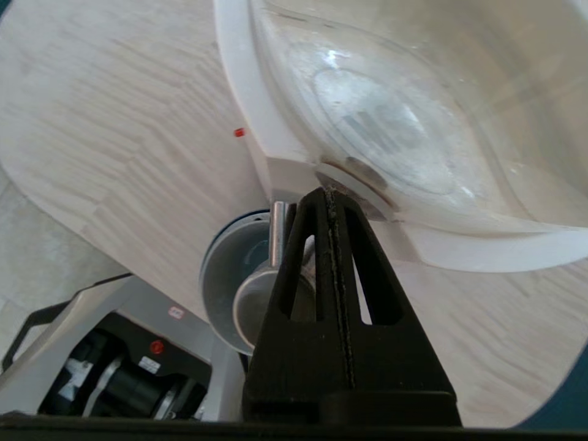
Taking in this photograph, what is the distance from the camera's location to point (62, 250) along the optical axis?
3.791ft

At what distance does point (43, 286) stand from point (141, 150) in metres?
1.03

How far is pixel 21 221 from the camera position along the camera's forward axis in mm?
1164

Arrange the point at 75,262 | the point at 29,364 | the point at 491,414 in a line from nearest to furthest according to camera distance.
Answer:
the point at 491,414, the point at 29,364, the point at 75,262

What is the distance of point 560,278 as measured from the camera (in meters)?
0.35

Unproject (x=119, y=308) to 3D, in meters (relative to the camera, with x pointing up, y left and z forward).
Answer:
(-0.205, 0.408, 0.922)

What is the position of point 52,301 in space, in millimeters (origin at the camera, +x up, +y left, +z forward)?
(-236, 709, 1155)

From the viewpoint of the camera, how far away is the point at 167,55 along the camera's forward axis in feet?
1.19

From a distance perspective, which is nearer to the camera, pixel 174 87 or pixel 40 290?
pixel 174 87

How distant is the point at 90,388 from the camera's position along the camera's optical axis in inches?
36.22

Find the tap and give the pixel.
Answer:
(278,223)

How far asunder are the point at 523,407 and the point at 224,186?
32.4cm

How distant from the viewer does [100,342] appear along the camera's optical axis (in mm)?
923

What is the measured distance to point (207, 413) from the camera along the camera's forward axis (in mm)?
912

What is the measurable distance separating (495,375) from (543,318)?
2.58 inches

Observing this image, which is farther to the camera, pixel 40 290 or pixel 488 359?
pixel 40 290

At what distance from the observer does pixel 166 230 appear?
13.96 inches

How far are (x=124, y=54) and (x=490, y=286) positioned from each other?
1.284ft
